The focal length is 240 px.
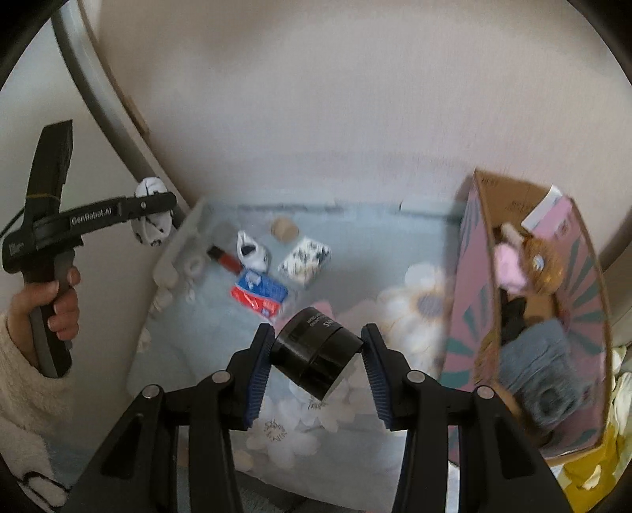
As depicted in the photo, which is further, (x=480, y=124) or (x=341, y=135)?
(x=341, y=135)

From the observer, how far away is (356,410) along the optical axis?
0.215m

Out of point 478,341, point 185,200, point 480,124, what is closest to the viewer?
point 478,341

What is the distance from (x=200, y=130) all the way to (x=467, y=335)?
0.406m

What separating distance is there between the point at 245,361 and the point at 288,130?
0.894ft

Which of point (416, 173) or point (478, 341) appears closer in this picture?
point (478, 341)

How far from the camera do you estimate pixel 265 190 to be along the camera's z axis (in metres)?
0.371

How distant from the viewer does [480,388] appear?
0.207 ft

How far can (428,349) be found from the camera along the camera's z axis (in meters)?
0.233

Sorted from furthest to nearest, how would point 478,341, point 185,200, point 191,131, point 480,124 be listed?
point 185,200 → point 191,131 → point 480,124 → point 478,341

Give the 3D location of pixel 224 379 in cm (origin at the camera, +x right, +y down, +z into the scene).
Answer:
(-3.2, 3.7, 7.3)

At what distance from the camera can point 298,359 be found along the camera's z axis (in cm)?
9.4

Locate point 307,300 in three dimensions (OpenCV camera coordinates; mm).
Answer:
(-14, 39, 296)

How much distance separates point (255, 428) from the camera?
22.1cm

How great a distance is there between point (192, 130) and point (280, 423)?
1.300ft

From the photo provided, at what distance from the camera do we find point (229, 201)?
0.410 meters

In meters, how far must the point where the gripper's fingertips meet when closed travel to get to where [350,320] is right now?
0.148

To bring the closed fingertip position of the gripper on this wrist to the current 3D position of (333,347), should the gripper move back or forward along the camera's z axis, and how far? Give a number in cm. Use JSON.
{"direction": "back", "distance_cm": 3.6}

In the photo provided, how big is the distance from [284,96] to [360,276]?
0.233 meters

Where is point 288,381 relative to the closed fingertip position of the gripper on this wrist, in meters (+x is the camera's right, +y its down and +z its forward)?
(-0.033, 0.086, 0.116)

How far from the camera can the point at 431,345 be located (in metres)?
0.233

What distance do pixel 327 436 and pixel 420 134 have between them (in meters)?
0.335

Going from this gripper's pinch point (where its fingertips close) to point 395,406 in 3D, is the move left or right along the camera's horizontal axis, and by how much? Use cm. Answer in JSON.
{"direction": "right", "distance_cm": 2.3}

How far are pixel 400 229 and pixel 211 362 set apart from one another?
0.309m

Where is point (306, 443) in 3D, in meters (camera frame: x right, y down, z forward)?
(-0.013, 0.180, 0.204)

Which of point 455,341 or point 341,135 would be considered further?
point 341,135

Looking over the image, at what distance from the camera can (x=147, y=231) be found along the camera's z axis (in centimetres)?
16.8
